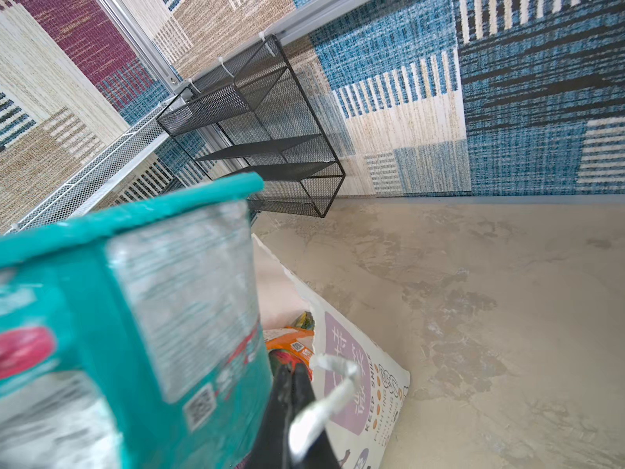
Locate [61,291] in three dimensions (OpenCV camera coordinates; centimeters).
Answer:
(-6.9, 1.5, 6.7)

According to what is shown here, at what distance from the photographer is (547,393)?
320mm

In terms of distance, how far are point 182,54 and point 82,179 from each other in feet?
1.155

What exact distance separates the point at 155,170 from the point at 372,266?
596 millimetres

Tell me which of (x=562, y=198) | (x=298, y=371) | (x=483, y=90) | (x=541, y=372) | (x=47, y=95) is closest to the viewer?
(x=298, y=371)

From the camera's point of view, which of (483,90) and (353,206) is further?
(353,206)

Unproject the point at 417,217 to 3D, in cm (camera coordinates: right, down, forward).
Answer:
(21.1, -3.4, 55.8)

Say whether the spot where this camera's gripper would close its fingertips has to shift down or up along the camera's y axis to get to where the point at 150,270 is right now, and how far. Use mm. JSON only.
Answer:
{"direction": "up", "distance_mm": 38}

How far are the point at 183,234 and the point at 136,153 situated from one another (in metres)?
0.653

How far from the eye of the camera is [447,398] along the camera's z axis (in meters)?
0.354

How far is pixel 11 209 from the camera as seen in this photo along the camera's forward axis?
46.9cm

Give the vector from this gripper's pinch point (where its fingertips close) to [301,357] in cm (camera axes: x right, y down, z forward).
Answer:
(-0.3, 6.7, 17.4)

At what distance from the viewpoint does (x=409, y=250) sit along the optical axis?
516 mm

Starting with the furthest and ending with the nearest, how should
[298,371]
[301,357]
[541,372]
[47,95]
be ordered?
[47,95], [541,372], [301,357], [298,371]

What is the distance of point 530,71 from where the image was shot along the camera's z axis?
380 mm

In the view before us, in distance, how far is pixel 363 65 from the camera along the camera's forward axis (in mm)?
462

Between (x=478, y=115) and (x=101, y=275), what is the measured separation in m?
0.533

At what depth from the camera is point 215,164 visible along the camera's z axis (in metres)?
0.809

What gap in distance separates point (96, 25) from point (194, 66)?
8.67 inches

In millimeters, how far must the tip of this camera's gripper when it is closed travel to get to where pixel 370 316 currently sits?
397

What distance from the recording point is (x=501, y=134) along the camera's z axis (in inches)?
17.86

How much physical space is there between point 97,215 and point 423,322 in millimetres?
444

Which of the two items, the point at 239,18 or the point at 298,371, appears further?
the point at 239,18

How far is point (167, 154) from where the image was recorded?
691 millimetres

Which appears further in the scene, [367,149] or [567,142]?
[367,149]

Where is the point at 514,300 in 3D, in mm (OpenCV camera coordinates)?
(278, 86, 392)

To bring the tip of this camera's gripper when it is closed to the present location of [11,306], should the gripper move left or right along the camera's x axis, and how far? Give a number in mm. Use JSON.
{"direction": "left", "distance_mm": 68}
